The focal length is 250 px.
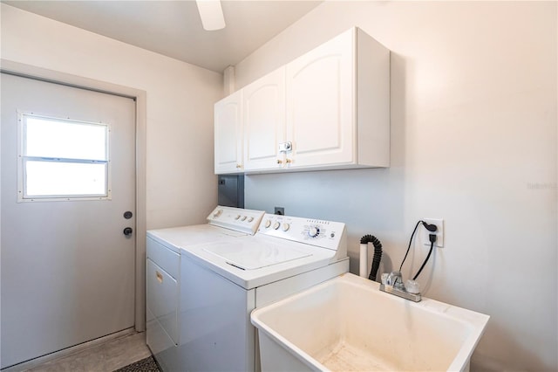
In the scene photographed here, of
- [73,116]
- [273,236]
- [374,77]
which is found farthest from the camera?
[73,116]

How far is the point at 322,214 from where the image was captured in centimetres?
166

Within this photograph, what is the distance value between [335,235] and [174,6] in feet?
5.80

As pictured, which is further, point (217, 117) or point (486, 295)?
point (217, 117)

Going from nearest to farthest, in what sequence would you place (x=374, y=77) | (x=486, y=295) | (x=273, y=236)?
(x=486, y=295), (x=374, y=77), (x=273, y=236)

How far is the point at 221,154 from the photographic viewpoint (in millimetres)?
2105

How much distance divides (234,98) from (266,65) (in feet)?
1.55

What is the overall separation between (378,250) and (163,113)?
2.12 meters

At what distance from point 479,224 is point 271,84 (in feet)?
4.27

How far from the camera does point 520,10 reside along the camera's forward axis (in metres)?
0.95

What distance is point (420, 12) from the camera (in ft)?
3.99

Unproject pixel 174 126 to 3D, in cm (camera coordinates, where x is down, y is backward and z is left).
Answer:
(-56, -238, 98)

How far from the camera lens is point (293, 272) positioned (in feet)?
3.51

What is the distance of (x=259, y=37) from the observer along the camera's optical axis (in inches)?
80.0

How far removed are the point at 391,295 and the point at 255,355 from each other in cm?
60

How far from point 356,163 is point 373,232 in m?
0.46

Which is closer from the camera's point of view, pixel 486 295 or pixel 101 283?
pixel 486 295

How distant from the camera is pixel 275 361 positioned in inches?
32.6

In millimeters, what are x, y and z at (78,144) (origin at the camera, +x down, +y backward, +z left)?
(-323, -1965, 1560)

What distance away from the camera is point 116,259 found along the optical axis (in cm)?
212

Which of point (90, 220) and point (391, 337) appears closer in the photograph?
point (391, 337)

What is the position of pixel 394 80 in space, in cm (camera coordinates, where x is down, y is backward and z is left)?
(-55, -131, -60)

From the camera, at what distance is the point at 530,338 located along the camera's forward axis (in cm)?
94
